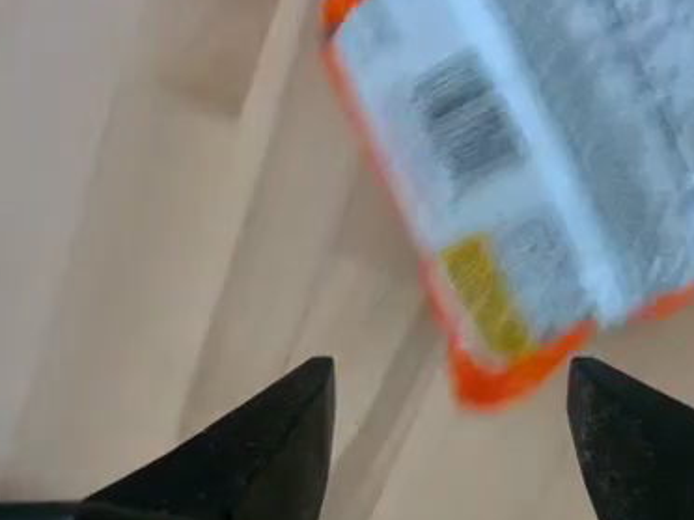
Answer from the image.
- fingertips → the orange-and-white plastic noodle packet seen at (577, 81) (centimetres): 8.6
